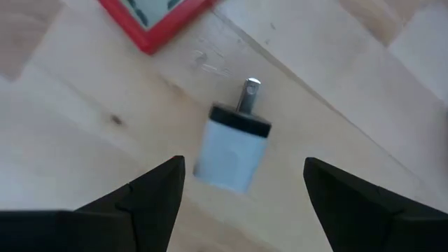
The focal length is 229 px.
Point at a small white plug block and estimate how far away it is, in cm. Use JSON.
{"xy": [233, 145], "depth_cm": 9.0}
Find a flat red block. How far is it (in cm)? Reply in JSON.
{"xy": [157, 17], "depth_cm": 9.9}
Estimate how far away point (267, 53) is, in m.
0.12
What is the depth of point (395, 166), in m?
0.14
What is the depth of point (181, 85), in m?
0.12
